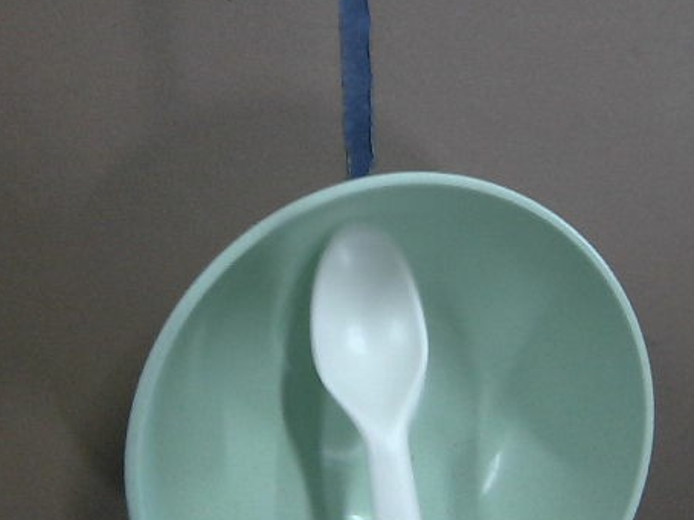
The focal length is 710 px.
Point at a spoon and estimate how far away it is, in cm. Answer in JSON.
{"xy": [368, 316], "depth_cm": 20.7}
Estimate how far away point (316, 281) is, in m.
0.20
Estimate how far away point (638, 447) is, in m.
0.20
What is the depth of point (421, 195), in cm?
17.5
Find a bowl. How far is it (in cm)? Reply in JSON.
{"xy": [249, 487], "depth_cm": 19.6}
